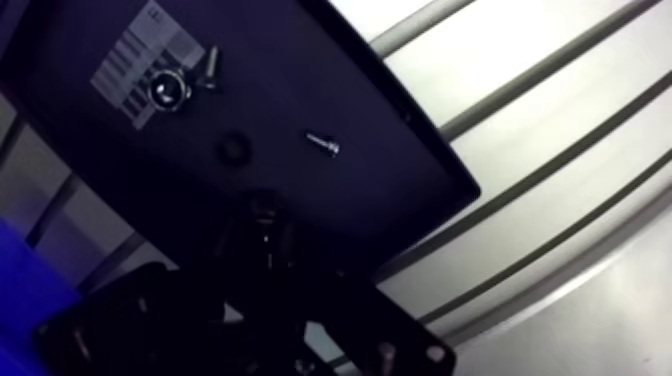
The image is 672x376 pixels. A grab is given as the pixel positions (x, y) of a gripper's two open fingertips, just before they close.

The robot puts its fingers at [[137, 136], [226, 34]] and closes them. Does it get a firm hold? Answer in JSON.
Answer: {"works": false, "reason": "blocked"}

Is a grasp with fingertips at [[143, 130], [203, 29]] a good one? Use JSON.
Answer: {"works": true}

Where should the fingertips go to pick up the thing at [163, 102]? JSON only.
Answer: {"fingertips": [[156, 45], [196, 126]]}

